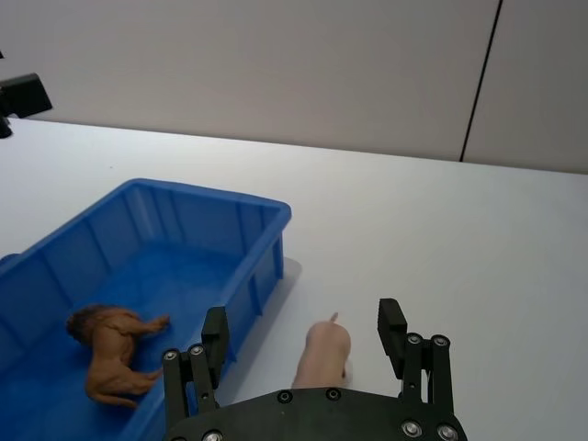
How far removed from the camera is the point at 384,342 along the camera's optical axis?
165mm

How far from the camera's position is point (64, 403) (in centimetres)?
25.1

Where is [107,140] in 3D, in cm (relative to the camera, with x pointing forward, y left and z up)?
(62.8, 32.3, 14.1)

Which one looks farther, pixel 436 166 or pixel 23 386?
pixel 436 166

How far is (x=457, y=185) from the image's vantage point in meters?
0.469

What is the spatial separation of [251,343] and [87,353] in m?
0.127

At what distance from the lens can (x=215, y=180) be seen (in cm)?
50.3

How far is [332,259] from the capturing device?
367mm

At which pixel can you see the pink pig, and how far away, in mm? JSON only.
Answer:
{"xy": [322, 356], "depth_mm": 221}

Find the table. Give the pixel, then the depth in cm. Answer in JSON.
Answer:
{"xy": [440, 231], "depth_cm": 39.7}

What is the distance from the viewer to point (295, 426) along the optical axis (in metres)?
0.102

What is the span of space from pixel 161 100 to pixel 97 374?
50.5 cm

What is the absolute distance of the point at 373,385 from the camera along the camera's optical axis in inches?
10.16

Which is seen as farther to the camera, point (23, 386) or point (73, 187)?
point (73, 187)

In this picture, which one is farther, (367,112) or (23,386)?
(367,112)

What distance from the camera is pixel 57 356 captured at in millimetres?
279

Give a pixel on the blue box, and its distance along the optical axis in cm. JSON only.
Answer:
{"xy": [265, 215], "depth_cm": 32.6}

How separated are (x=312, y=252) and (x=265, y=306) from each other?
8.5 centimetres

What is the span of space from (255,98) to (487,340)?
1.510 ft

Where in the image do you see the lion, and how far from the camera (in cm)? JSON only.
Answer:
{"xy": [116, 349], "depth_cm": 24.9}

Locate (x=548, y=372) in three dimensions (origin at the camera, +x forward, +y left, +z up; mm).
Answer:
(261, -187, -111)
